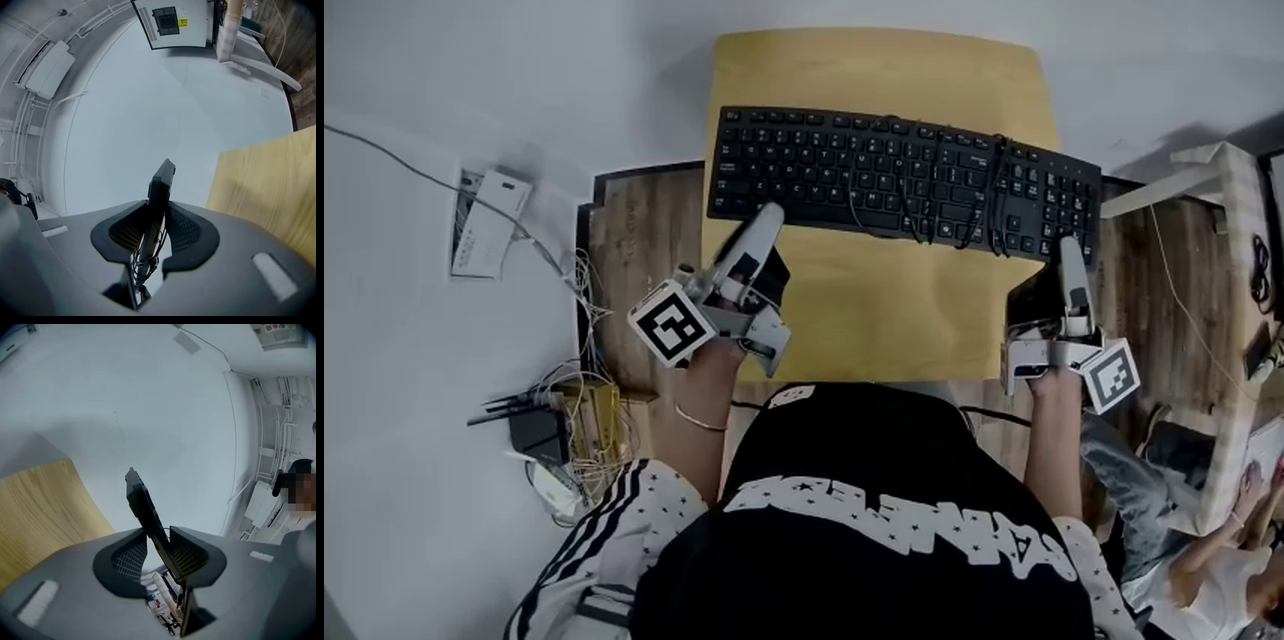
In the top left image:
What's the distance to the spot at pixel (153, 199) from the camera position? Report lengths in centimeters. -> 8.8
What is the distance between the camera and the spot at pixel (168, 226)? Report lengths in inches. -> 3.8
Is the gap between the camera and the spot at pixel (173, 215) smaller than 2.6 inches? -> No
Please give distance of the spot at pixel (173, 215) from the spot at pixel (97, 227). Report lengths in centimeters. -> 7.0
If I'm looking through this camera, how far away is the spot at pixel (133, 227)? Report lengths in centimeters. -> 7.5
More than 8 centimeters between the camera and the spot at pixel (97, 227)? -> No
